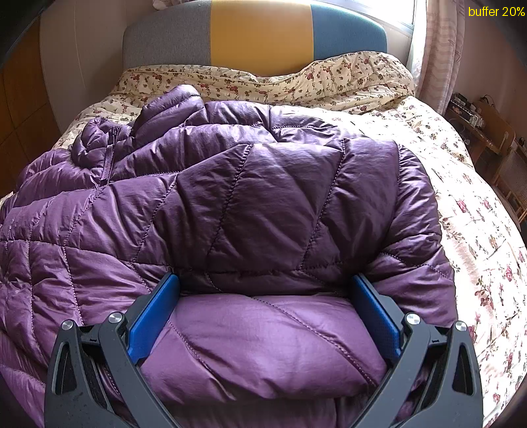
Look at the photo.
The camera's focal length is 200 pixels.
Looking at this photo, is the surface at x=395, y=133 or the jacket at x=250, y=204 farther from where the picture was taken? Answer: surface at x=395, y=133
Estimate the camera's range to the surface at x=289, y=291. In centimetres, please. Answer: 9.4
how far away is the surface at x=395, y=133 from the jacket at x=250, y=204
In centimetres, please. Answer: 44.6
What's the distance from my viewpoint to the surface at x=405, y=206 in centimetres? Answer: 9.3
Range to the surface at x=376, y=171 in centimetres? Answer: 9.7
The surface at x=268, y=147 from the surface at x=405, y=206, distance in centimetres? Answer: 8.3
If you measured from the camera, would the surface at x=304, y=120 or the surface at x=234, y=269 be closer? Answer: surface at x=234, y=269
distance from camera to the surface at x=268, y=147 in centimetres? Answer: 10.4
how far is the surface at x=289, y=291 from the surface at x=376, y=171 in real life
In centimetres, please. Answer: 8.0
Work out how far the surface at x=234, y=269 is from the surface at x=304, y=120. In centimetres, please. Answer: 14.1
